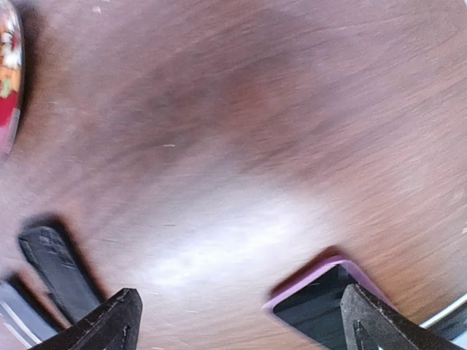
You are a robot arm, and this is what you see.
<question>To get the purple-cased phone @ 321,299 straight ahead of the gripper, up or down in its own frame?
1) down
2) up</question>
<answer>1</answer>
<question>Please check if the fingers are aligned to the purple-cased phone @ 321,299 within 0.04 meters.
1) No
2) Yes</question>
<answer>1</answer>
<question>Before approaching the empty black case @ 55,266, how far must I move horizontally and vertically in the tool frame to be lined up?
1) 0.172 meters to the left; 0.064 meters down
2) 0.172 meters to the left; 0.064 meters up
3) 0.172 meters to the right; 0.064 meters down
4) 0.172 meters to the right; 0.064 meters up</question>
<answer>1</answer>
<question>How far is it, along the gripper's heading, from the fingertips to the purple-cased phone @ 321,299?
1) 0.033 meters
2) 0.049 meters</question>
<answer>2</answer>
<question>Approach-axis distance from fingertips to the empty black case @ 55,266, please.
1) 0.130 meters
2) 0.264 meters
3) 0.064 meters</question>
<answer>3</answer>
